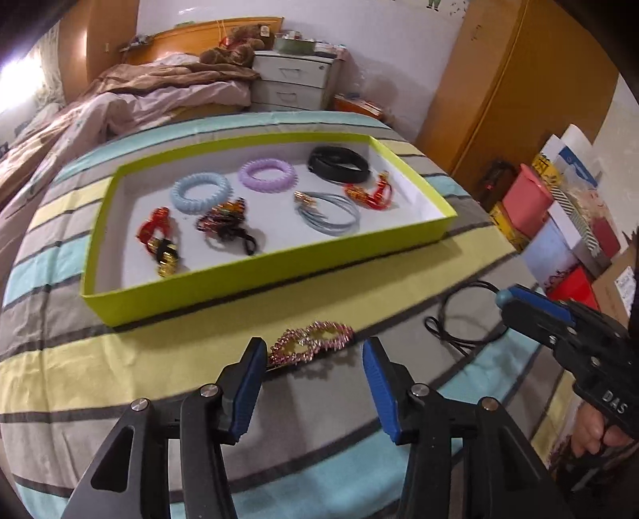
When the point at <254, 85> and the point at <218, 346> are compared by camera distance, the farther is the point at <254, 85>.
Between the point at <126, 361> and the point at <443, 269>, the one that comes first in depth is the point at <126, 361>.
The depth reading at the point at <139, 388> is 97 mm.
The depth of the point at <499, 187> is 737 mm.
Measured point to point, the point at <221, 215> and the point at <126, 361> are 108 mm apart.
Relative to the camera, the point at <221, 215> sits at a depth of 146 mm.
